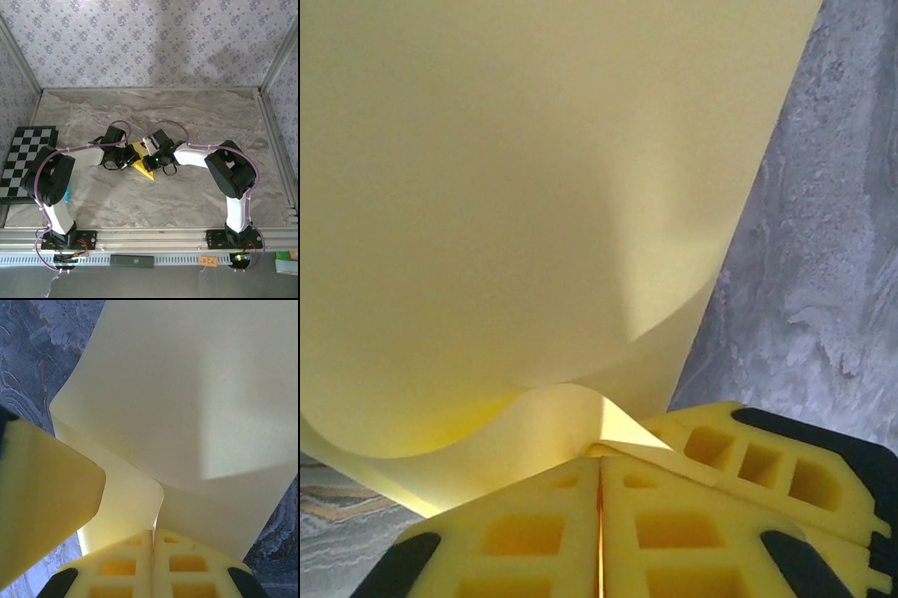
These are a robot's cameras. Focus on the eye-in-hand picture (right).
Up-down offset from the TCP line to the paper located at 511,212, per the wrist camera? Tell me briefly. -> Nudge it 4.8 cm up.
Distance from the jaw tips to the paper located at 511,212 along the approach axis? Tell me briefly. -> About 1.5 cm along the axis.
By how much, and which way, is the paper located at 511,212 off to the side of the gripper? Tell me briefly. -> Something like 1.6 cm left.
